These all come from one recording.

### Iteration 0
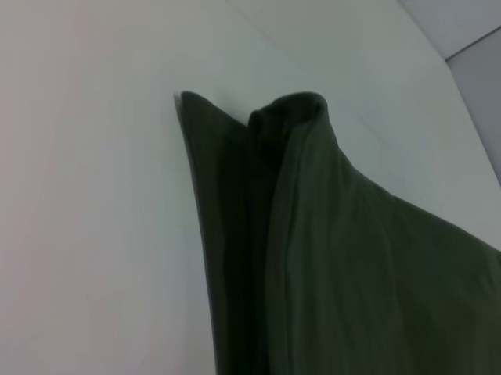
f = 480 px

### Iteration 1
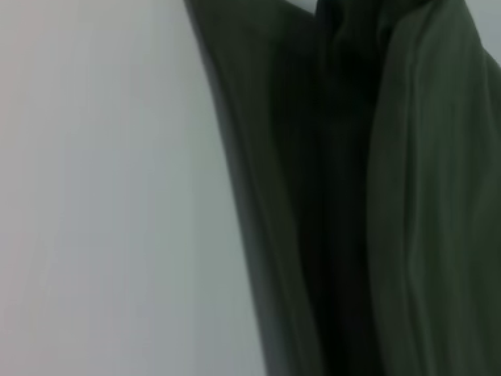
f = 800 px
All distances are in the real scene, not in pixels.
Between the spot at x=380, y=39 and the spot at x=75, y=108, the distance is 10 cm.
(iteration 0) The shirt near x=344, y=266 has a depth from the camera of 31 cm.
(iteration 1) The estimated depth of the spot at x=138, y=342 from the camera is 18 cm.
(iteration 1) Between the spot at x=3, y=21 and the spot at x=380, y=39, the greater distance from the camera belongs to the spot at x=380, y=39.
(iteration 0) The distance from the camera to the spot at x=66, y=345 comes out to 15 cm.
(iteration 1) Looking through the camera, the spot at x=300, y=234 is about 22 cm away.
